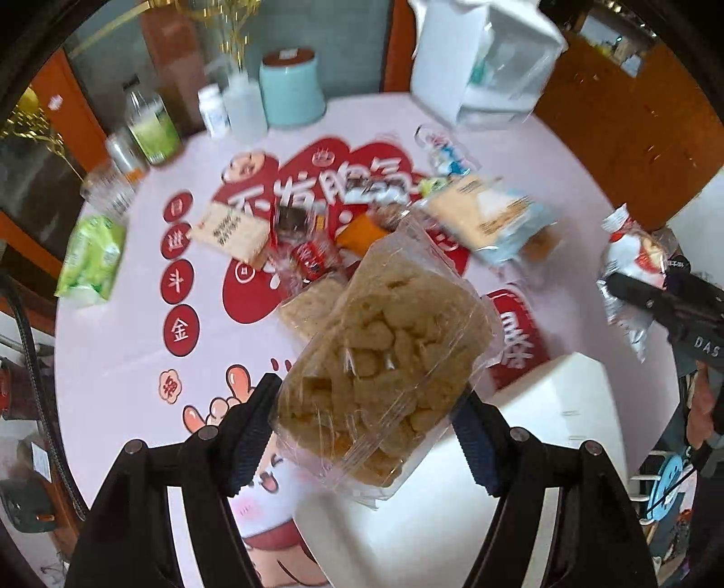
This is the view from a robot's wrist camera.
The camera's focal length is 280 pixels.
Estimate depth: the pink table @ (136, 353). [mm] About 261 mm.
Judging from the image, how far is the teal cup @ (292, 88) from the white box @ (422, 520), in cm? approx 59.6 cm
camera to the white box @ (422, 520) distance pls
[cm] Maybe 22.1 cm.
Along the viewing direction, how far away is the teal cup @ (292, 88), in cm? Looks like 32.7 cm.
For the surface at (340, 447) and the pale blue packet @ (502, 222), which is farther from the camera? That's the pale blue packet @ (502, 222).
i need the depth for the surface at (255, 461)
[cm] It's about 8.0 cm away.
